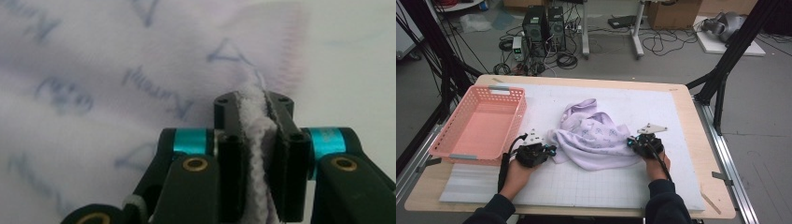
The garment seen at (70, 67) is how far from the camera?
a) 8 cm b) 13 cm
b
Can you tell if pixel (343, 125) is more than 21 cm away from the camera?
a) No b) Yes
a
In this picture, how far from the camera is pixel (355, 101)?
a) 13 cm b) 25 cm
a
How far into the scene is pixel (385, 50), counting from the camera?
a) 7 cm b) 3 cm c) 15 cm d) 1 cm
c
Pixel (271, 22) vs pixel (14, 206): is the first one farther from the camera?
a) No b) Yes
b
